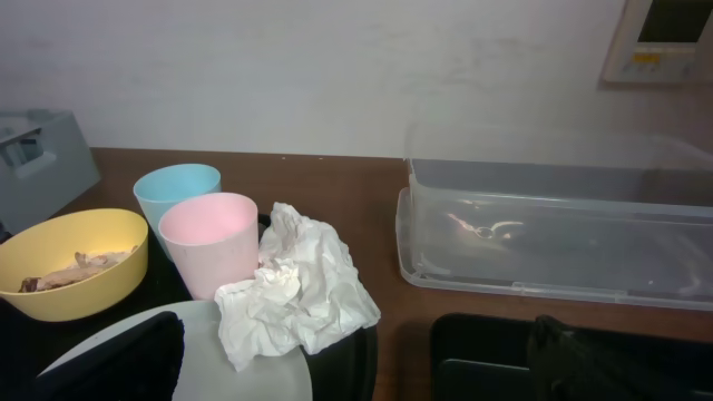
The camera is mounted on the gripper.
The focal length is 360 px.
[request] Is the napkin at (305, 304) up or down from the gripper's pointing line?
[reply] Down
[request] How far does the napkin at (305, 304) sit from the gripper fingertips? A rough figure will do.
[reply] ~178 mm
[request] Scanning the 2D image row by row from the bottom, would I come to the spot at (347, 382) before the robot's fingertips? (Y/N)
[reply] Y
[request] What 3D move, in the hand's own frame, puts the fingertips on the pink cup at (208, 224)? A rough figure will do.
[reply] Left 132 mm, down 86 mm, forward 216 mm
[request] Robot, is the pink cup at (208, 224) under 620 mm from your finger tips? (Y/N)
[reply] Y
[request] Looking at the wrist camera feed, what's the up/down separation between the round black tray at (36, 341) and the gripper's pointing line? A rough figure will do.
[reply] Down 151 mm
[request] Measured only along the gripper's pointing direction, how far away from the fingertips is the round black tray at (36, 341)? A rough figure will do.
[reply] ~139 mm
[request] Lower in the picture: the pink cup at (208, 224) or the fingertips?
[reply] The fingertips
